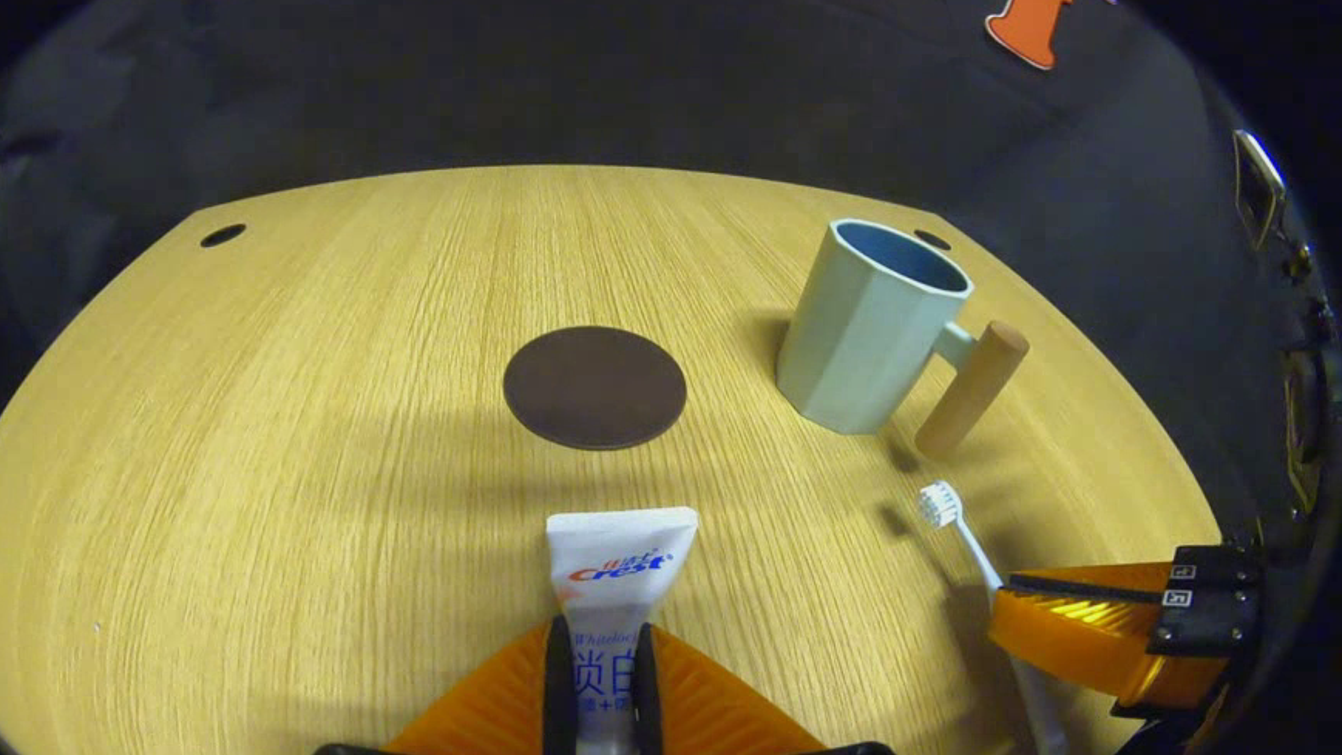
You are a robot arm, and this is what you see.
width of the dark coaster at <590, 379>?
A: 72 mm
B: 101 mm
C: 51 mm
D: 36 mm
B
Of the two, the dark coaster at <590, 379> and the cup, which is closest to the camera?
A: the cup
B: the dark coaster
A
Camera-to-toothbrush range?
A: 192 mm
B: 92 mm
A
If you measured straight from the toothbrush at <941, 507> to the dark coaster at <590, 379> with a ruler, what would you get?
A: 99 mm
B: 201 mm
B
